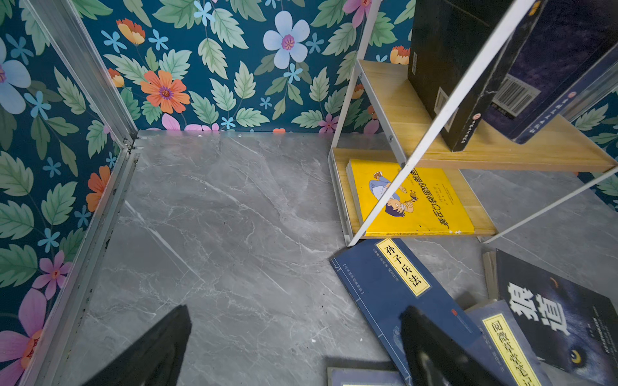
Question: Would you say the yellow label located at (x=406, y=270) is less than 20 inches from the gripper's fingertips? Answer yes or no.
Answer: yes

Question: Would you say the navy book located at (x=387, y=280) is less than 20 inches from the gripper's fingertips? Answer yes or no.
Answer: yes

